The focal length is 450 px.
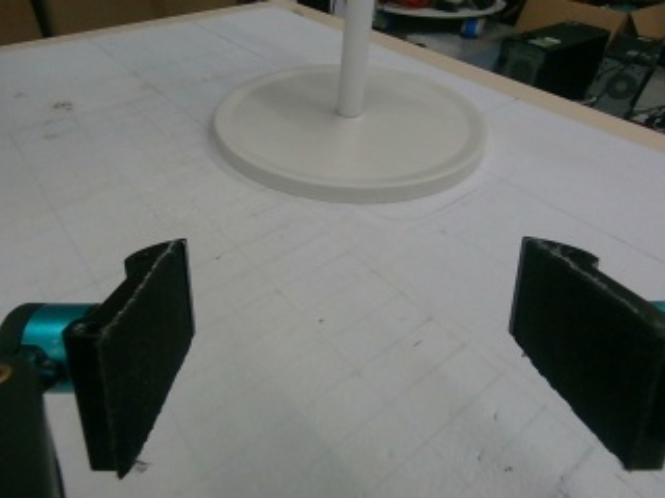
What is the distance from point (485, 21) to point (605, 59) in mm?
1383

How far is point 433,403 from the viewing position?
181 mm

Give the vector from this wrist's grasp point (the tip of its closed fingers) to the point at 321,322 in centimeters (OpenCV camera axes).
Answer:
(-0.7, 2.8, 9.7)

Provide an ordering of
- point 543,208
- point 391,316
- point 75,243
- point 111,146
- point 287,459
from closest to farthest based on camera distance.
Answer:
1. point 287,459
2. point 391,316
3. point 75,243
4. point 543,208
5. point 111,146

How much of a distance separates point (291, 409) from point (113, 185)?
196mm

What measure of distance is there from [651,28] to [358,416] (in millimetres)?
2674

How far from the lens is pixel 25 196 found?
10.68 inches

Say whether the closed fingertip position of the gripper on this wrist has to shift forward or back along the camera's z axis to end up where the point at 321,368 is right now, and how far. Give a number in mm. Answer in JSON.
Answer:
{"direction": "forward", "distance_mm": 78}

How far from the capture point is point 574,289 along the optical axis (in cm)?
8.6

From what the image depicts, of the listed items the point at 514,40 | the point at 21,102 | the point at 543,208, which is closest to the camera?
the point at 543,208

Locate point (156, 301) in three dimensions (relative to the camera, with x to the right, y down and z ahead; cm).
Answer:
(-3.4, 1.0, 8.4)

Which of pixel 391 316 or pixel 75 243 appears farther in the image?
pixel 75 243

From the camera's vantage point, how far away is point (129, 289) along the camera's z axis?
3.05 inches

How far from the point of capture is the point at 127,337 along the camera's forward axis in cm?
7.1

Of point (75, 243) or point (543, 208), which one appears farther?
point (543, 208)

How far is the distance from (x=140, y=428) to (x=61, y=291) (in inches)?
6.78

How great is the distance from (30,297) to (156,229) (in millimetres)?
73

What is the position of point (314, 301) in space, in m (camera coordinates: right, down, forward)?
(-0.009, 0.026, 0.219)

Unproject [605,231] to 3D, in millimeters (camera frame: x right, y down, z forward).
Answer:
(158, -10, 272)

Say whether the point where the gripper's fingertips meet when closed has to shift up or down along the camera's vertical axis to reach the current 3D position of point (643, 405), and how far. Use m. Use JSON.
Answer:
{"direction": "down", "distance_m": 0.017}

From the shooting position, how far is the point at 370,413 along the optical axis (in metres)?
0.176

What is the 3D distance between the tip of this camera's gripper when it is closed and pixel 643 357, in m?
0.062

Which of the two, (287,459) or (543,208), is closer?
(287,459)

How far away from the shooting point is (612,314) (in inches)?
3.03

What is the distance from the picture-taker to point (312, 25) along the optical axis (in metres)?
0.564

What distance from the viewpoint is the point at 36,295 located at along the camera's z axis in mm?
211

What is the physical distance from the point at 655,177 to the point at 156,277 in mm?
352
